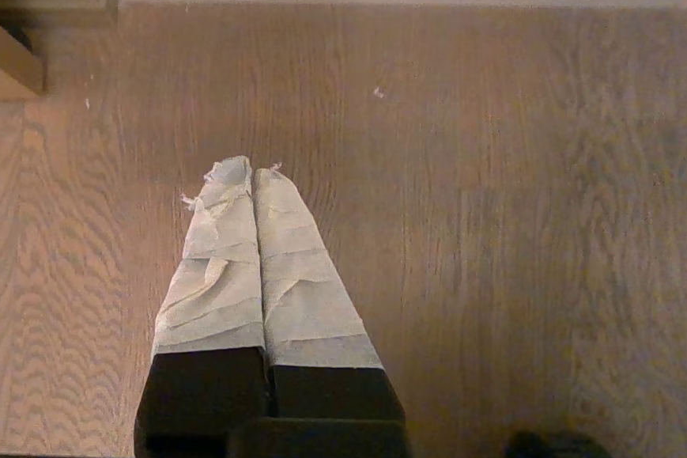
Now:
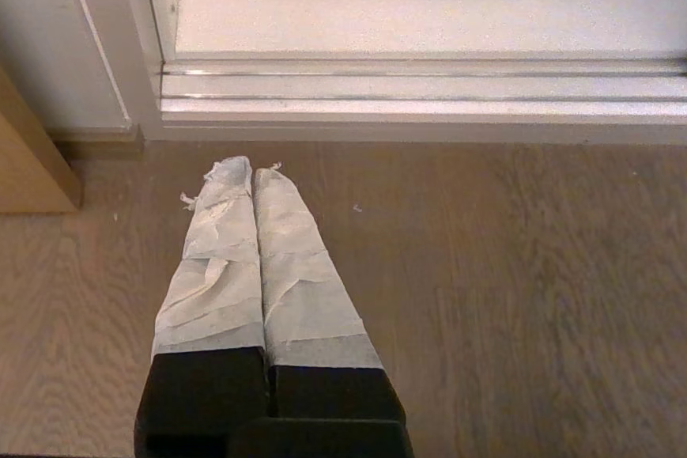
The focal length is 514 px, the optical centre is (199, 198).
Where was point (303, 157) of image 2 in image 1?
[318, 26]
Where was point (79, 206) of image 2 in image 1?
[42, 91]
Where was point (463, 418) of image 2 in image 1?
[471, 329]
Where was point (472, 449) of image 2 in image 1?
[475, 360]
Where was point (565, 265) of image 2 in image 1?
[613, 163]
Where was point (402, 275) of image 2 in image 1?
[423, 175]
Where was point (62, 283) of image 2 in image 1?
[31, 183]
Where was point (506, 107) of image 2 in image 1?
out of view
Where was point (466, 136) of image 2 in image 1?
out of view
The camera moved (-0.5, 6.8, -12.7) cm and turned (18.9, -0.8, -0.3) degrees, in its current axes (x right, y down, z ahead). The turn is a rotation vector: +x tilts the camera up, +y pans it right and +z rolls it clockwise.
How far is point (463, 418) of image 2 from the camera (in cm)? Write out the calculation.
In image 1: (471, 329)
Lens distortion: small
Without the rotation = (471, 329) rotated by (-18.9, 0.8, 0.3) degrees = (523, 538)
Parallax in y = 538 − 418 = 120 px
Pixels from centre = 538 − 198 = 340 px
Depth = (focal length × move down − pixels from centre × move ahead) ÷ parallax = (514 × 6.8 − 340 × (-12.7)) ÷ 120 = (3495.2 − (-4318)) ÷ 120 = 7813.2 ÷ 120 = 65.1 cm
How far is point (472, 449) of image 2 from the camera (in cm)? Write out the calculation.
In image 1: (475, 360)
Lens distortion: small
Without the rotation = (475, 360) rotated by (-18.9, 0.8, 0.3) degrees = (536, 581)
Parallax in y = 581 − 449 = 132 px
Pixels from centre = 581 − 198 = 383 px
Depth = (focal length × move down − pixels from centre × move ahead) ÷ parallax = (514 × 6.8 − 383 × (-12.7)) ÷ 132 = (3495.2 − (-4864.1)) ÷ 132 = 8359.3 ÷ 132 = 63.3 cm
